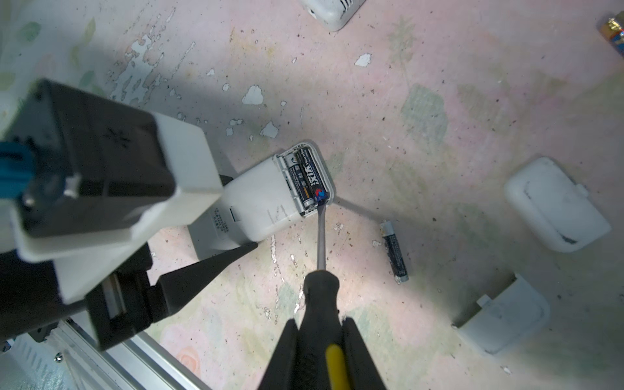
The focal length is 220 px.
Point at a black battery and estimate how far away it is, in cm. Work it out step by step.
Pixel: (304, 191)
Opposite edges: (288, 154), (310, 205)
Apparent size = sqrt((310 - 288)^2 + (205 - 154)^2) = 56 px
Physical size: about 4.4 cm
Depth = focal length * physical size / apparent size = 220 * 4.4 / 56 = 17.3 cm
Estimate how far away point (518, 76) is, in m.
0.152
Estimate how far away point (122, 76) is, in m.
0.246
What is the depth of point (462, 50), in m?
0.161
